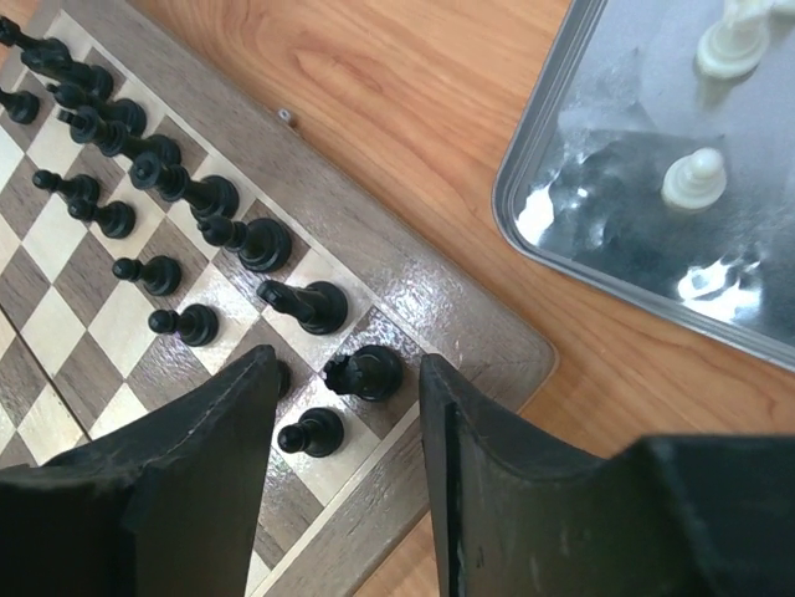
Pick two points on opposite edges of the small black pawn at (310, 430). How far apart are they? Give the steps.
Actual size ≈ 1.4 cm
Opposite edges: (310, 409), (310, 455)
Size in the image = 455 - 409 = 46 px
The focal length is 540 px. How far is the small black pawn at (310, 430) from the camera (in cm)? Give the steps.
Distance from the camera = focal length · actual size / size in the image = 540 · 1.4 / 46 = 16.4 cm
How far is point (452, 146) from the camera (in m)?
0.193
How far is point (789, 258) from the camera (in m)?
0.148
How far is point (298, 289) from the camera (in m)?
0.165
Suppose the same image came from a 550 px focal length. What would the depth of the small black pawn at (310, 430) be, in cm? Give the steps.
Distance from the camera = focal length · actual size / size in the image = 550 · 1.4 / 46 = 16.7 cm
